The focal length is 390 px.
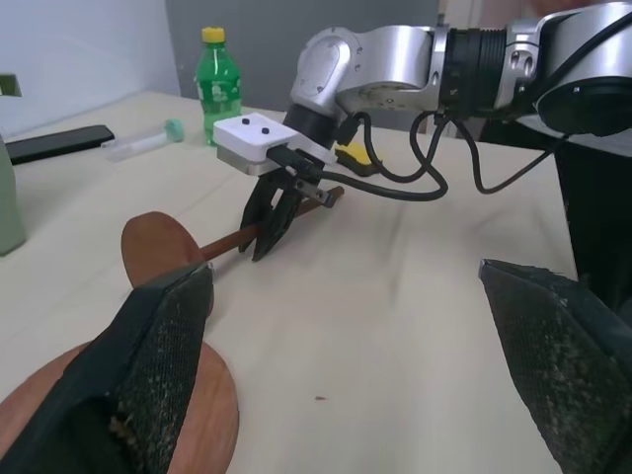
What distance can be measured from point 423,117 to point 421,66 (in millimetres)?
48

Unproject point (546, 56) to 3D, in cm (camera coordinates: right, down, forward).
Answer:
(15.7, -12.3, 26.1)

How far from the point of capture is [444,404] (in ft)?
0.786

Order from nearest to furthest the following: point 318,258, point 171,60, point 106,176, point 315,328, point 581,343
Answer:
point 581,343 → point 315,328 → point 318,258 → point 106,176 → point 171,60

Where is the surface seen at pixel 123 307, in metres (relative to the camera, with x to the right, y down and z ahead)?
(-0.035, 0.013, 0.072)

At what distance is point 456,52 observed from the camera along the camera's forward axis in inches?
10.72

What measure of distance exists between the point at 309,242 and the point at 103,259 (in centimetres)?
19.3

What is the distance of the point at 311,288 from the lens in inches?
12.91

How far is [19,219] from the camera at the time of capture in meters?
0.370

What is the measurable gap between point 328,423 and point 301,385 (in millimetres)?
30

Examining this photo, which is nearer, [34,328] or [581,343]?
[581,343]

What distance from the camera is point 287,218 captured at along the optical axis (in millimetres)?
340

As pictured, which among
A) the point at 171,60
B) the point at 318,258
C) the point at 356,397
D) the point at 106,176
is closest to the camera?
the point at 356,397

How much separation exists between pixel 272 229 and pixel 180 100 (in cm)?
57.9

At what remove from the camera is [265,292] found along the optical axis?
324 mm

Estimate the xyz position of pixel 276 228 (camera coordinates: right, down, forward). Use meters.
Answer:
(-0.032, -0.009, 0.339)

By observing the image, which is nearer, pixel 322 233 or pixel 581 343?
pixel 581 343

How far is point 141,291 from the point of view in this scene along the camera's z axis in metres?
0.076

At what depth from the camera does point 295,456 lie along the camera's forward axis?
216mm

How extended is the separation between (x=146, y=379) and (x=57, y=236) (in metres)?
0.404

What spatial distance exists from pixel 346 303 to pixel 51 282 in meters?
0.253

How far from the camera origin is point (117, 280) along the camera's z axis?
33.7 cm

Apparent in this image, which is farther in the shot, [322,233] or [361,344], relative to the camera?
[322,233]
